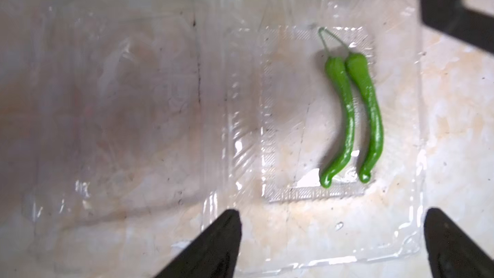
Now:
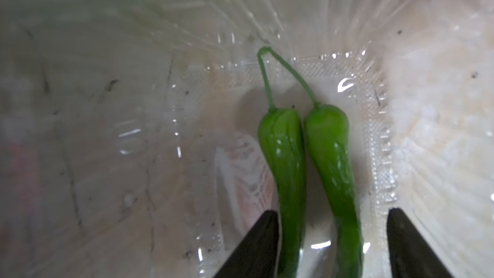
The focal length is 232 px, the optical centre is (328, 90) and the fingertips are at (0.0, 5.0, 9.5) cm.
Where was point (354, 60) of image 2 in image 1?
[357, 33]
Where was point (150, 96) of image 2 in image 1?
[248, 38]
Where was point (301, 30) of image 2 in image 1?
[331, 13]
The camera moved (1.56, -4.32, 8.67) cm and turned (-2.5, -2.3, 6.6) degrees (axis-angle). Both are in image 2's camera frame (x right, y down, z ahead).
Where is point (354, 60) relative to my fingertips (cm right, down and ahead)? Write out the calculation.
Match in image 1: (357, 33)
Lens distortion: small, but non-square pixels can throw off triangulation
Depth by eye ≈ 11.2 cm
Right of the camera = (x - centre x) · depth / focal length = (354 - 328) · 11.2 / 232 = 1.3 cm
Down from the camera = (y - centre y) · depth / focal length = (60 - 90) · 11.2 / 232 = -1.4 cm
Offset = (right, down, depth) - fingertips = (1.3, -1.4, 11.2) - (0.0, 5.0, 9.5) = (1.3, -6.4, 1.7) cm
Would the fingertips close on that exact spot? no
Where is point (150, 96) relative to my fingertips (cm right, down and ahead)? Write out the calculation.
Match in image 1: (248, 38)
Lens distortion: small
Corrected for the turn = (248, 38) rotated by (2.5, 2.3, -6.6) degrees = (252, 37)
Parallax in x = 252 - 150 = 102 px
Pixels from centre = 252 - 328 = -76 px
Depth = (focal length · move right - pixels from centre · move ahead) / parallax = (232 · 1.56 - (-76) · 8.67) / 102 = (361.92 - (-658.92)) / 102 = 1020.84 / 102 = 10.0 cm
Right of the camera = (x - centre x) · depth / focal length = (150 - 328) · 10.0 / 232 = -7.7 cm
Down from the camera = (y - centre y) · depth / focal length = (96 - 90) · 10.0 / 232 = 0.3 cm
Offset = (right, down, depth) - fingertips = (-7.7, 0.3, 10.0) - (0.0, 5.0, 9.5) = (-7.7, -4.7, 0.5) cm
Would the fingertips close on that exact spot? no
